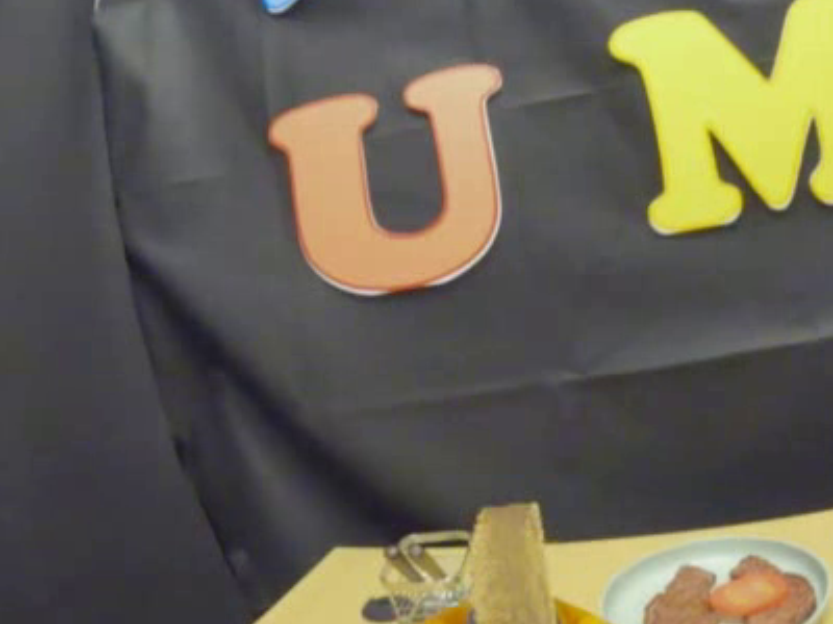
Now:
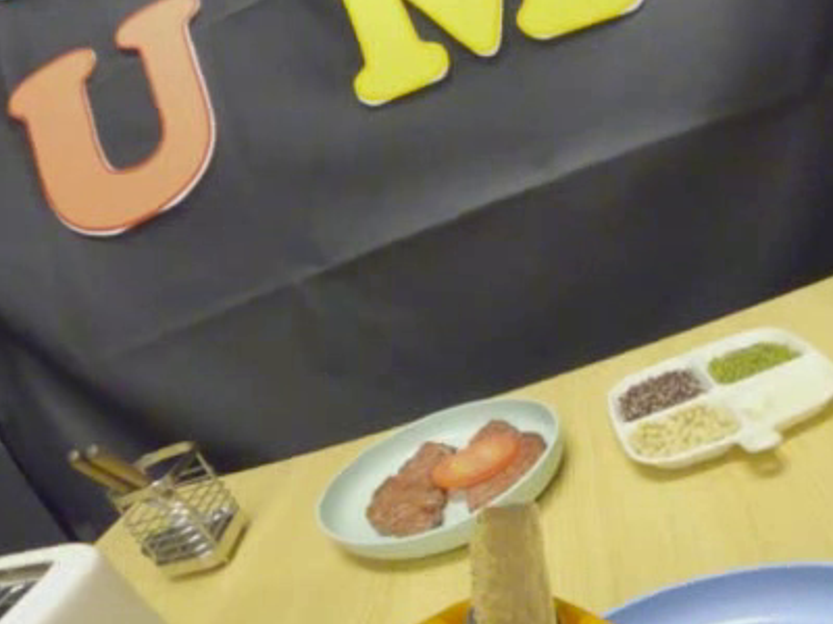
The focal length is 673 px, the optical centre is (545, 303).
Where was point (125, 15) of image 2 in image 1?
[417, 72]
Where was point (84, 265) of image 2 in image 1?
[326, 314]
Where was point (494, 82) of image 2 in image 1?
[776, 233]
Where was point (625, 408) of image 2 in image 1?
out of view
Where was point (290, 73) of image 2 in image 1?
[583, 179]
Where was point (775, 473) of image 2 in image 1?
out of view
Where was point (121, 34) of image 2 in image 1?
[411, 92]
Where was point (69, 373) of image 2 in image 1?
[280, 418]
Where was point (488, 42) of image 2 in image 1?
[781, 196]
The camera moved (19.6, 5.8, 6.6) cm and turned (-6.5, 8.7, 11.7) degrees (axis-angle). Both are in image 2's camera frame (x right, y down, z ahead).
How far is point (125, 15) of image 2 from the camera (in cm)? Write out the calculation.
Match in image 1: (417, 72)
Lens distortion: too large to triangulate
Estimated depth ≈ 67.8 cm
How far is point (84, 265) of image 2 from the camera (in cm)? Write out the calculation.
Match in image 1: (326, 314)
Lens distortion: too large to triangulate
Estimated depth ≈ 72.2 cm
